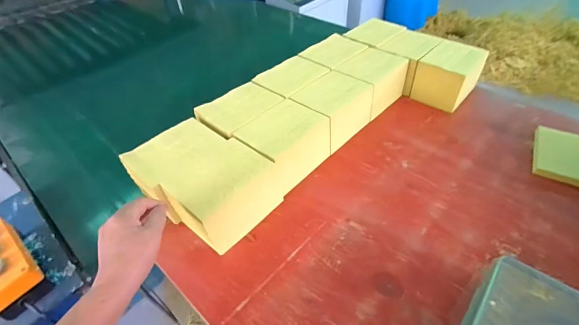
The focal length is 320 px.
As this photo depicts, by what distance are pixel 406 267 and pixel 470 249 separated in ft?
0.389

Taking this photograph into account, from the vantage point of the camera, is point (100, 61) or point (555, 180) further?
point (100, 61)

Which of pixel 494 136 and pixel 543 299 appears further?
pixel 494 136

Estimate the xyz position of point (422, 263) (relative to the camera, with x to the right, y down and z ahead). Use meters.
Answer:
(0.219, 0.167, 0.522)

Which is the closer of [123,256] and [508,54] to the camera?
[123,256]

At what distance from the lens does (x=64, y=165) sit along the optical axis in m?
0.722

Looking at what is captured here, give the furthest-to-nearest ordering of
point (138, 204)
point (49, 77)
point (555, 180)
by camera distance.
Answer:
point (49, 77), point (555, 180), point (138, 204)

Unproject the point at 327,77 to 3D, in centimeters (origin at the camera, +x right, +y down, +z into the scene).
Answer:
(8.9, -19.9, 74.1)

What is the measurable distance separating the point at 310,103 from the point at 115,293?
0.485m

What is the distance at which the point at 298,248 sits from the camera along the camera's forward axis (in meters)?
0.547

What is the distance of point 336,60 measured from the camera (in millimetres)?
796

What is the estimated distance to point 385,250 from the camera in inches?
21.23

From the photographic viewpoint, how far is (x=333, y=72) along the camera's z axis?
75.8 cm

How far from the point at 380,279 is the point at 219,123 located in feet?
1.355

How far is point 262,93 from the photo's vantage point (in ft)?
2.312

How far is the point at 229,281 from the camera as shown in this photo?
0.518 metres

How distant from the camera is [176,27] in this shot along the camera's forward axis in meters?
2.003

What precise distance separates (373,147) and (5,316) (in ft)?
2.314

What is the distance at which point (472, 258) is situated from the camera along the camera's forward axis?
0.518 metres

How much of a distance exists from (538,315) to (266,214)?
16.26 inches

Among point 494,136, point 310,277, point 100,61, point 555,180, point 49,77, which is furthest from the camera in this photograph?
point 100,61

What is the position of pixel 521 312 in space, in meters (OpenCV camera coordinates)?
(0.268, 0.172, 0.363)

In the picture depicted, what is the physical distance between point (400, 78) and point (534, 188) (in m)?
0.381
